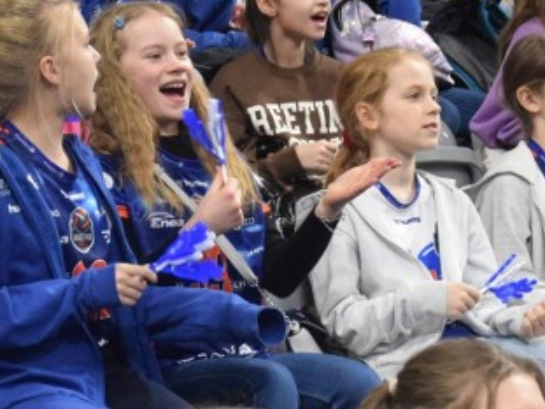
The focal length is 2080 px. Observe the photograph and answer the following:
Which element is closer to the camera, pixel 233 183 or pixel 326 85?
pixel 233 183

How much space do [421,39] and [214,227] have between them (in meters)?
2.24

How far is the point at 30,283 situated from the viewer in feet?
13.2

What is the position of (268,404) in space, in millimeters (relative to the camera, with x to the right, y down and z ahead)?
(-8, 418, 4344)

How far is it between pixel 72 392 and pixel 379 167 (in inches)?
35.1

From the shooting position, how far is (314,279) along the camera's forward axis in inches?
193

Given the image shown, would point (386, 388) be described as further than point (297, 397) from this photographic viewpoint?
No

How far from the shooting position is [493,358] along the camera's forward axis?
295 centimetres

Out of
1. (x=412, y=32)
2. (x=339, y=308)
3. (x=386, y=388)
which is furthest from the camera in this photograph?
(x=412, y=32)

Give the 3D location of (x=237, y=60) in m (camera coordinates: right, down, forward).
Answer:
(-0.09, -0.38, 5.60)

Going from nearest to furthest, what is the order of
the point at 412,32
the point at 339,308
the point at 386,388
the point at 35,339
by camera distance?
the point at 386,388
the point at 35,339
the point at 339,308
the point at 412,32

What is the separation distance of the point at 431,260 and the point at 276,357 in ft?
1.65

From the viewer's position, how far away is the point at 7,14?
425 centimetres

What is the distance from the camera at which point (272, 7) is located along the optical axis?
18.3 ft

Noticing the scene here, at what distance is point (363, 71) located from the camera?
5026mm

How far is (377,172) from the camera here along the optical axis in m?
4.49

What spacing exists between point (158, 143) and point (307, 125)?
906 millimetres

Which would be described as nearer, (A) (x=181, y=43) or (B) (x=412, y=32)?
(A) (x=181, y=43)

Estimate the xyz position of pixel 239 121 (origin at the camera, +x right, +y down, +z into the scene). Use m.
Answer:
(-0.09, -0.21, 5.45)

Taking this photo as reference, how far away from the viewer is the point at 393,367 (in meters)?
4.77

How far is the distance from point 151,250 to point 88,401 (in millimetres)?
514

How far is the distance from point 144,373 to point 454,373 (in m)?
1.52

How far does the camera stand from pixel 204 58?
5.80 meters
